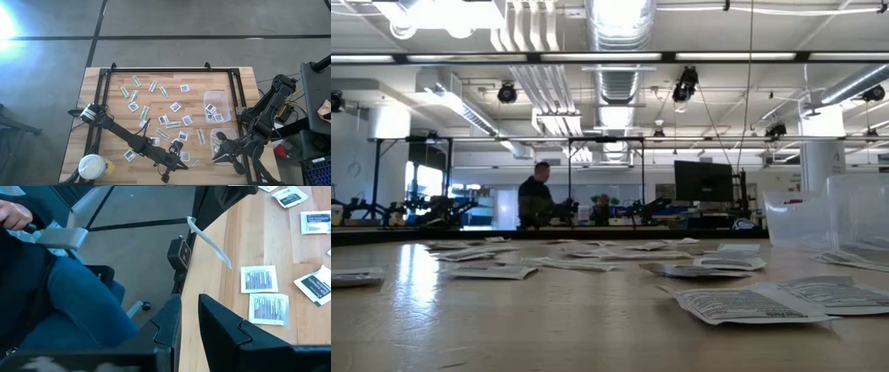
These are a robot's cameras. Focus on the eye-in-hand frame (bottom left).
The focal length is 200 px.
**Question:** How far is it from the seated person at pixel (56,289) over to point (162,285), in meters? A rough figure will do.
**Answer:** I get 0.83 meters.

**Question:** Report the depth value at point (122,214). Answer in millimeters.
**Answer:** Close to 2160 millimeters.

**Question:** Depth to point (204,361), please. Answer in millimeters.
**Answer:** Close to 307 millimeters.

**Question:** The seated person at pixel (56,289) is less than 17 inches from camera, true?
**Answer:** no

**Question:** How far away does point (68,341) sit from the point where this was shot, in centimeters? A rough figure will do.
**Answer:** It's about 64 centimeters away.

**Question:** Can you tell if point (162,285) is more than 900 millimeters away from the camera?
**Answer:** yes

